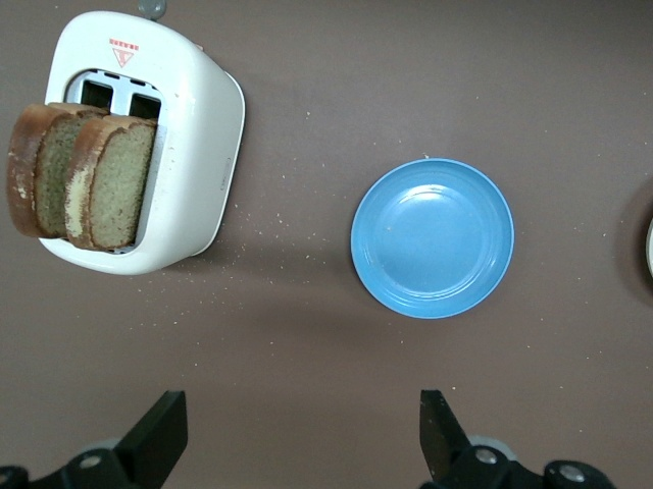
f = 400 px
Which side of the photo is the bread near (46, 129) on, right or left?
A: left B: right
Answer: A
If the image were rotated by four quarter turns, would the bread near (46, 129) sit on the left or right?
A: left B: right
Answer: A
